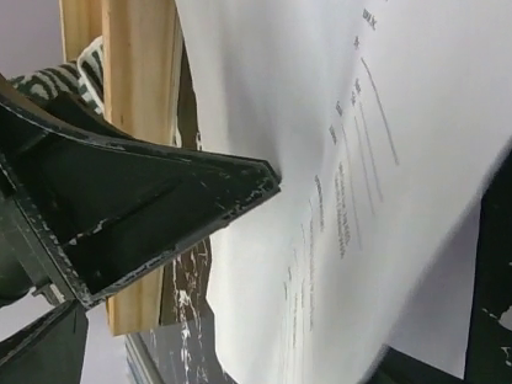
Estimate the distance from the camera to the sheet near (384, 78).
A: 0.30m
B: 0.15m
B
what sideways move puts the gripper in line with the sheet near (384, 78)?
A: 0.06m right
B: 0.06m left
A
